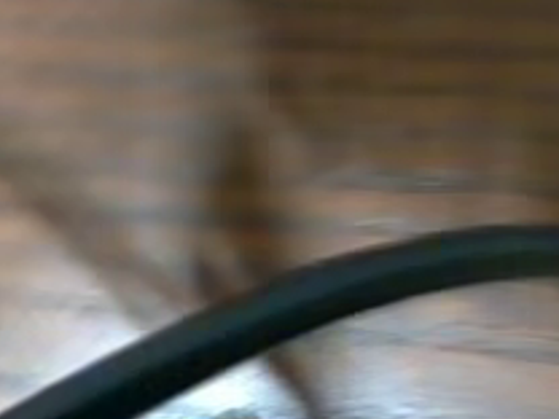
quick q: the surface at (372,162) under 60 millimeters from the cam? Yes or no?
No
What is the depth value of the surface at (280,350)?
About 134 millimeters
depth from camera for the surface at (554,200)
About 126 millimeters
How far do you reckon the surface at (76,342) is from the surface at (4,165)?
About 30 millimeters
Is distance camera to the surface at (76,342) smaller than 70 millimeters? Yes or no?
No
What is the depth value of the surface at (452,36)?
About 124 millimeters
